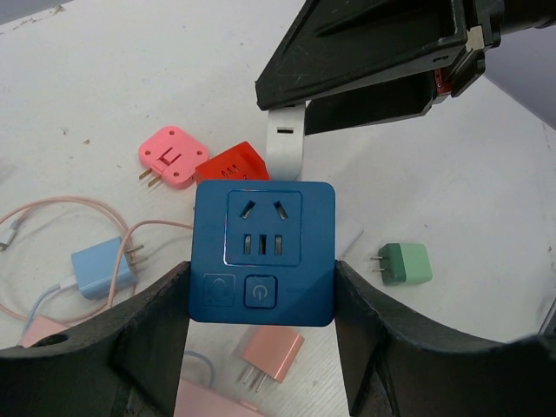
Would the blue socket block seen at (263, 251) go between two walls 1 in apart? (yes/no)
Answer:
no
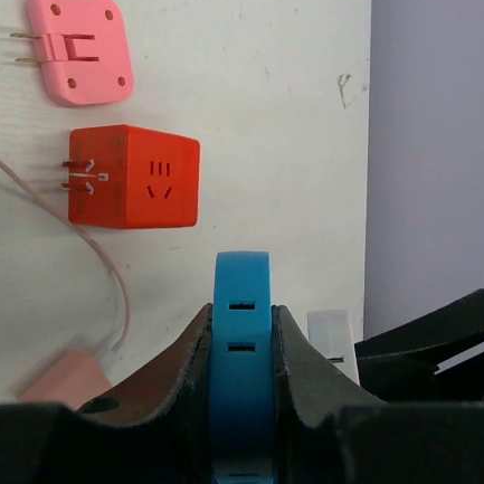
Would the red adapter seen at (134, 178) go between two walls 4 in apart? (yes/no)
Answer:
yes
